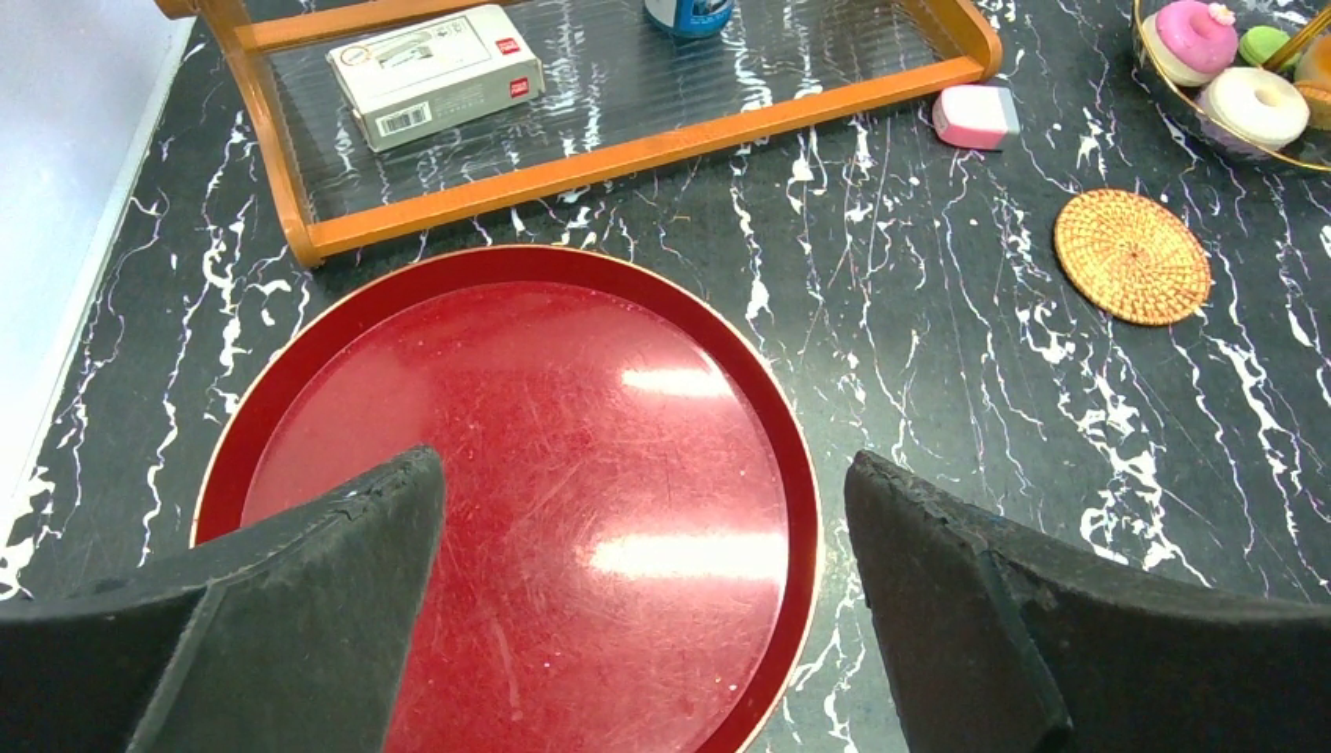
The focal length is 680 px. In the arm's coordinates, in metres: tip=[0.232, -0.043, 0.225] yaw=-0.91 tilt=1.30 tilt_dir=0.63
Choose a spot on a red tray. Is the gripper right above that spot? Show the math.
Red tray: pixel (612, 626)
Spot straight below the gripper: (605, 587)
Gap right in the picture ≈ 0.004 m
Gap up in the picture ≈ -0.018 m
Picture right, in the arm's axes = (cos(yaw), sin(yaw)) = (cos(-0.91), sin(-0.91)) = (0.614, -0.790)
Picture up, in the arm's axes = (-sin(yaw), cos(yaw)) = (0.790, 0.614)
Move = gap right × picture right + gap up × picture up = 0.004 × (0.614, -0.790) + (-0.018) × (0.790, 0.614) = (-0.012, -0.014) m
Goal = tip + move = (0.232, -0.043) + (-0.012, -0.014) = (0.220, -0.057) m
Length of the move = √((-0.012)² + (-0.014)²) = 0.018 m
Lined up (within 0.02 m)? 0.018 < 0.02, so yes
